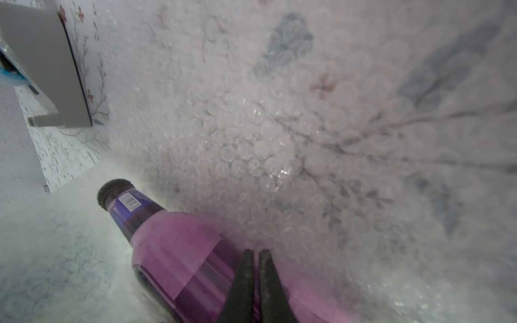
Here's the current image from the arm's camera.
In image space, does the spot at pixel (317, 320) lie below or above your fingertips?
Below
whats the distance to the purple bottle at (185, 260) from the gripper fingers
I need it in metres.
0.041 metres
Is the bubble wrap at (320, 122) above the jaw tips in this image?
Yes
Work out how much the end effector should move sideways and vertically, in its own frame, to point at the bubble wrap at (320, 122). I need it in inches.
Right by 1.2 inches and up by 2.5 inches
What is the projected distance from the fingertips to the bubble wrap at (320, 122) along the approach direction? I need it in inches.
0.8 inches
